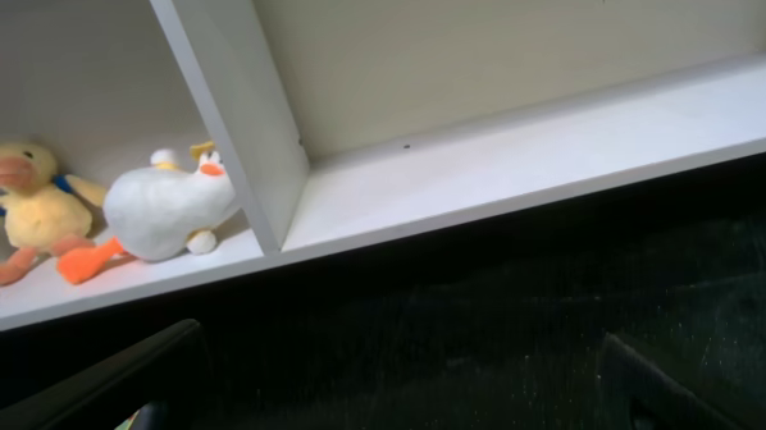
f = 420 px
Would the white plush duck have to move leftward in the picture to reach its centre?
no
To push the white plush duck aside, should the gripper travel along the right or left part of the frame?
left
